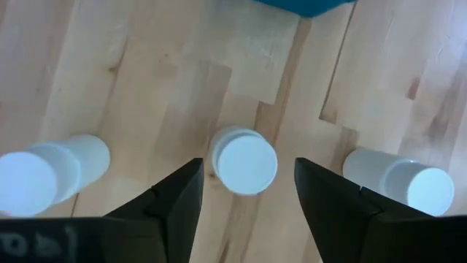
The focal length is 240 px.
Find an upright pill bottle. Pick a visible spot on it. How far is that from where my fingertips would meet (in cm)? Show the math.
Where the fingertips would meet: pixel (255, 169), depth ~ 10.9 cm
Upright pill bottle: pixel (244, 161), depth ~ 13.4 cm
Forward = object depth - fingertip depth = 13.4 - 10.9 = 2.5 cm
Right of the fingertips ~ -0.4 cm
Down from the fingertips ~ 0.0 cm
Distance = sqrt(forward**2 + right**2 + down**2) = sqrt(2.5**2 + (-0.4)**2 + 0.0**2) = 2.5 cm
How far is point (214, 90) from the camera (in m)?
0.201
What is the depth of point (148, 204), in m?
0.064
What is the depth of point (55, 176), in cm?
12.5
